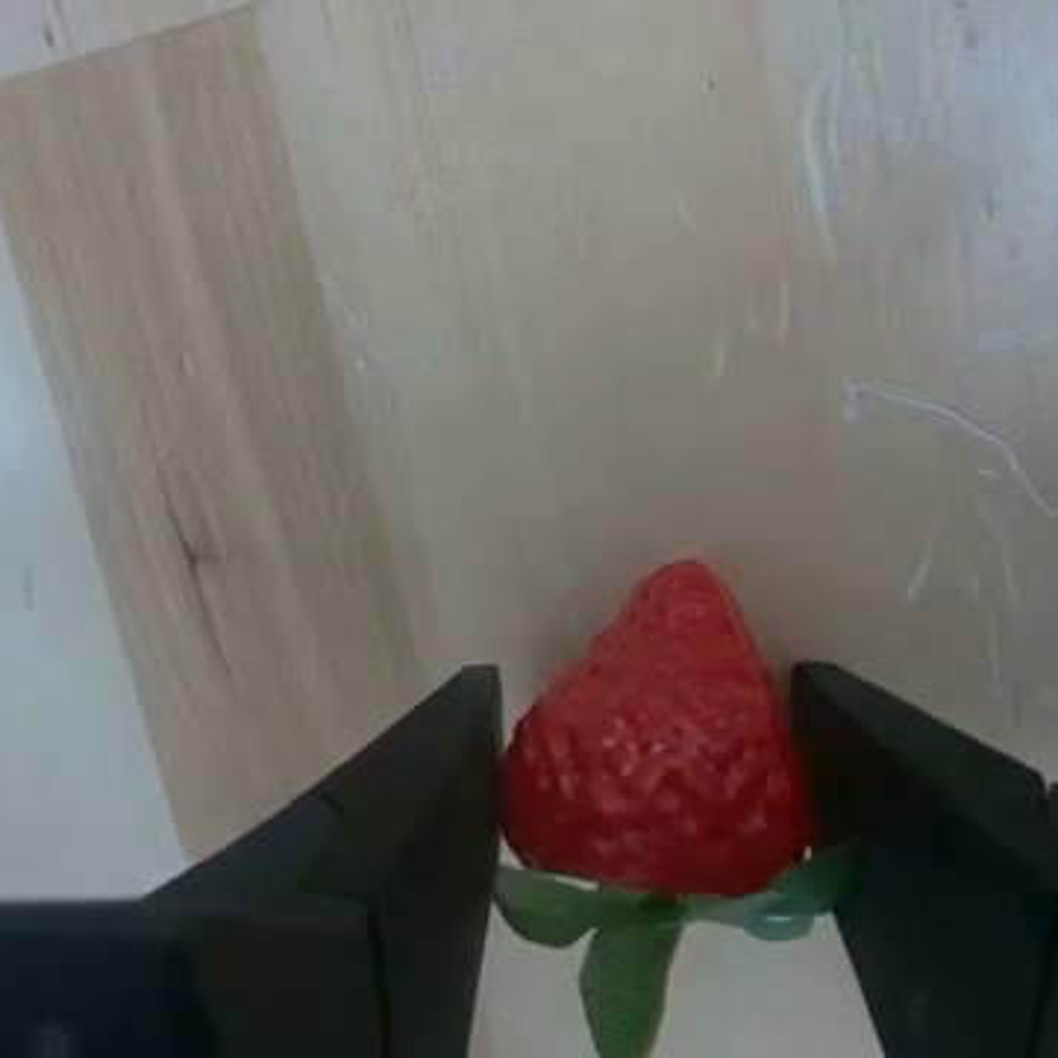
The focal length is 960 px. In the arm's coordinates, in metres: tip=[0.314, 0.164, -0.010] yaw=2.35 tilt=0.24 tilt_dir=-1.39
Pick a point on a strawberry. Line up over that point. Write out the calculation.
Strawberry: at (650, 733)
Where the gripper would land: (650, 696)
Error right in the image: about 0.002 m
Error up in the image: about 0.006 m (measured in the arm's xy plane; from this camera angle, the point appears below the landing spot)
Image right, in the arm's axes = (cos(yaw), sin(yaw)) = (cos(2.35), sin(2.35)) = (-0.703, 0.711)
Image up, in the arm's axes = (-sin(yaw), cos(yaw)) = (-0.711, -0.703)
Move = error right * image right + error up * image up = 0.002 * (-0.703, 0.711) + 0.006 * (-0.711, -0.703) = (-0.006, -0.003) m
Target = tip + move = (0.314, 0.164) + (-0.006, -0.003) = (0.308, 0.161) m
Length of the move = sqrt((-0.006)^2 + (-0.003)^2) = 0.007 m
Already lined up (within 0.02 m)? 0.007 < 0.02, so yes
